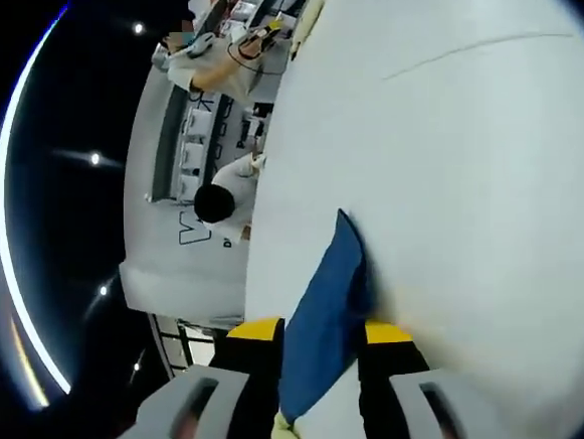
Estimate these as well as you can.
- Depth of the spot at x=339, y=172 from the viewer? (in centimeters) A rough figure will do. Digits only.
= 22
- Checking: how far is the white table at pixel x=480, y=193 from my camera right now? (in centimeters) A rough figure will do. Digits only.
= 7
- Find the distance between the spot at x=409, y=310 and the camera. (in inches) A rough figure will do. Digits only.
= 4
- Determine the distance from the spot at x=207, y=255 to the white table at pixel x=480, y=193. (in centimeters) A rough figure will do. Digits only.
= 273
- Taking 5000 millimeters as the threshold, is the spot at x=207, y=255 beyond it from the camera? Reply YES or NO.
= NO
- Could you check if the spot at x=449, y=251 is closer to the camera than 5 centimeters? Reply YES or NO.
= NO
